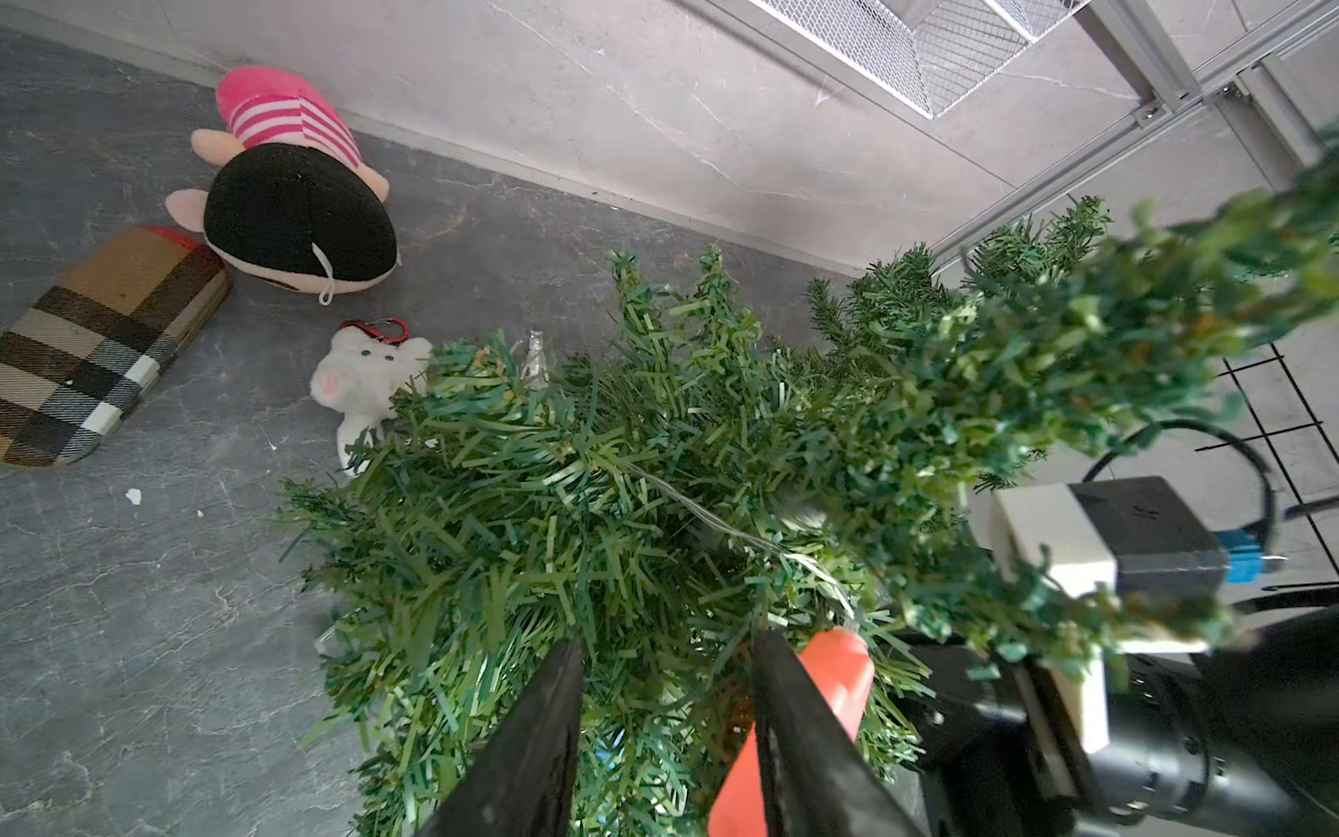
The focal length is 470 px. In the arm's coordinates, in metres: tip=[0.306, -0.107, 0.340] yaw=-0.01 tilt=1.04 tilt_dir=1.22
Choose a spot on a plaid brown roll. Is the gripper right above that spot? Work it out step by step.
Plaid brown roll: at (123, 326)
Spot straight below the gripper: (593, 663)
Offset right in the picture ≈ -0.232 m
Offset up in the picture ≈ 0.174 m
Picture right, in the arm's axes = (cos(yaw), sin(yaw)) = (cos(-0.01), sin(-0.01)) = (1.000, -0.010)
Picture up, in the arm's axes = (-sin(yaw), cos(yaw)) = (0.010, 1.000)
Move = offset right × picture right + offset up × picture up = -0.232 × (1.000, -0.010) + 0.174 × (0.010, 1.000) = (-0.230, 0.176) m
Target = tip + move = (0.306, -0.107) + (-0.230, 0.176) = (0.076, 0.069) m
Length of the move = √((-0.230)² + 0.176²) = 0.290 m
Lined up (within 0.02 m)? 0.290 ≥ 0.02, so no
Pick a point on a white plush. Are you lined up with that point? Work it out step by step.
White plush: at (365, 367)
Spot straight below the gripper: (593, 663)
Offset right in the picture ≈ -0.102 m
Offset up in the picture ≈ 0.182 m
Picture right, in the arm's axes = (cos(yaw), sin(yaw)) = (cos(-0.01), sin(-0.01)) = (1.000, -0.010)
Picture up, in the arm's axes = (-sin(yaw), cos(yaw)) = (0.010, 1.000)
Move = offset right × picture right + offset up × picture up = -0.102 × (1.000, -0.010) + 0.182 × (0.010, 1.000) = (-0.100, 0.183) m
Target = tip + move = (0.306, -0.107) + (-0.100, 0.183) = (0.206, 0.076) m
Length of the move = √((-0.100)² + 0.183²) = 0.209 m
Lined up (within 0.02 m)? 0.209 ≥ 0.02, so no
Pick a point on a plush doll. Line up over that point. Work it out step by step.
Plush doll: at (290, 216)
Spot straight below the gripper: (593, 663)
Offset right in the picture ≈ -0.164 m
Offset up in the picture ≈ 0.252 m
Picture right, in the arm's axes = (cos(yaw), sin(yaw)) = (cos(-0.01), sin(-0.01)) = (1.000, -0.010)
Picture up, in the arm's axes = (-sin(yaw), cos(yaw)) = (0.010, 1.000)
Move = offset right × picture right + offset up × picture up = -0.164 × (1.000, -0.010) + 0.252 × (0.010, 1.000) = (-0.161, 0.254) m
Target = tip + move = (0.306, -0.107) + (-0.161, 0.254) = (0.145, 0.147) m
Length of the move = √((-0.161)² + 0.254²) = 0.301 m
Lined up before moving (within 0.02 m)? 0.301 ≥ 0.02, so no
